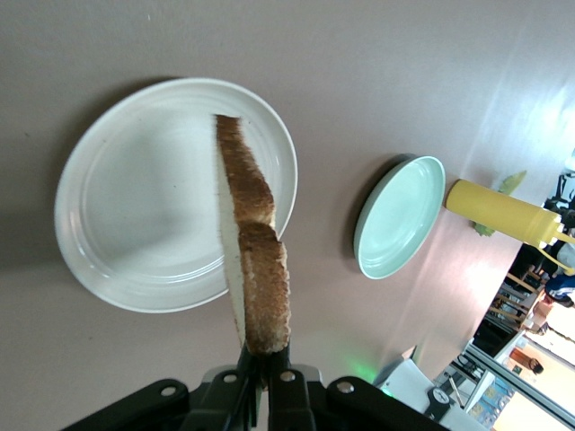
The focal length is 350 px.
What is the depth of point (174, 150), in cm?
26.1
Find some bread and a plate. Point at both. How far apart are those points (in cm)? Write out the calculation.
Bread: pixel (254, 255), depth ≈ 11.8 cm
Plate: pixel (137, 208), depth ≈ 25.7 cm
Offset in the image plane ≈ 10.3 cm
Depth offset = 25.7 - 11.8 = 13.9 cm
Straight-line distance = sqrt(offset in the image plane^2 + depth offset^2) = sqrt(10.3^2 + 13.9^2) = 17.3 cm
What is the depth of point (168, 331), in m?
0.347
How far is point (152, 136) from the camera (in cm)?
24.8
